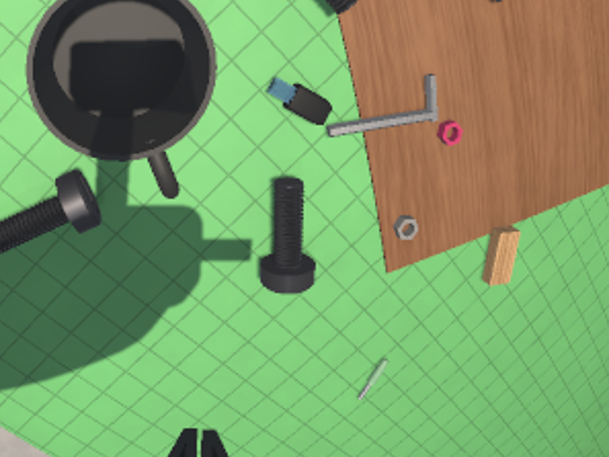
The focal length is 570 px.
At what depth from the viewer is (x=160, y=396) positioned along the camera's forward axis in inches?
16.52

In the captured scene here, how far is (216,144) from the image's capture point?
35.9 cm

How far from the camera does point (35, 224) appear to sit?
1.025ft

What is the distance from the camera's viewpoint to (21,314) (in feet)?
1.172

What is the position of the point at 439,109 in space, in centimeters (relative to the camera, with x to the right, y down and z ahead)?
(10.0, -8.6, 40.0)

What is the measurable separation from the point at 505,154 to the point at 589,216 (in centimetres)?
13.7

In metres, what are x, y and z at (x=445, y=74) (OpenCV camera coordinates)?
(0.104, -0.110, 0.391)

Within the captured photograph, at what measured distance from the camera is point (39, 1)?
289 millimetres

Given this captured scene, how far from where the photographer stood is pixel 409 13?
0.365m

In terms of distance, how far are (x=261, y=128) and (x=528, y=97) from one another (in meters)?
0.218

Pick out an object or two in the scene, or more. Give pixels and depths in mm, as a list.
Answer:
- mug (122, 70): 318 mm
- nut (411, 228): 425 mm
- hex key (392, 119): 382 mm
- bolt (29, 224): 310 mm
- plug (300, 101): 354 mm

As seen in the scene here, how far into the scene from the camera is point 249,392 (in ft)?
1.459

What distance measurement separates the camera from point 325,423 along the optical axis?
0.485 meters
